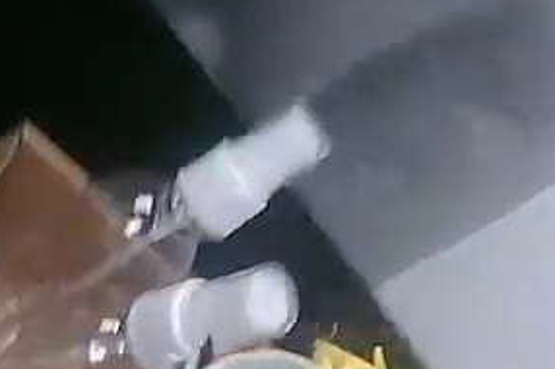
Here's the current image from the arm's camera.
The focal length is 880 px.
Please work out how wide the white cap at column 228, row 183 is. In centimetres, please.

1.9 centimetres

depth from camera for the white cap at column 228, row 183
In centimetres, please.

24.9 centimetres

